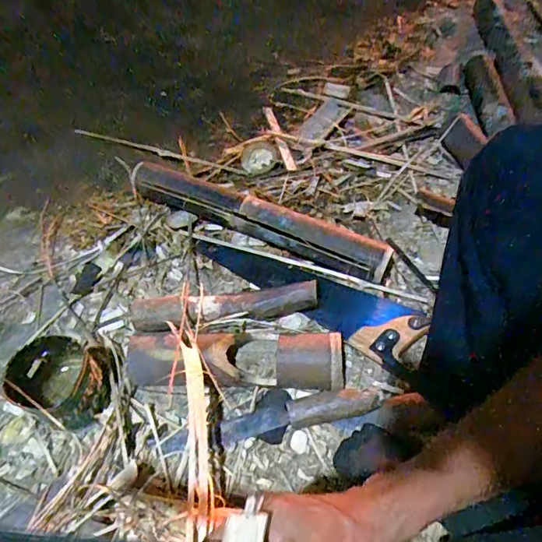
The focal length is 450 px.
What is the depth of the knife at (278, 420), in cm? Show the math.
Edge pixels: (164, 455), (365, 391)
Physical size across the line of sight ≈ 29.4 cm
Apparent size = √((365 - 164)² + (455 - 391)²) = 211 px
Distance from the camera = focal length × physical size / apparent size = 450 × 29.4 / 211 = 62.7 cm
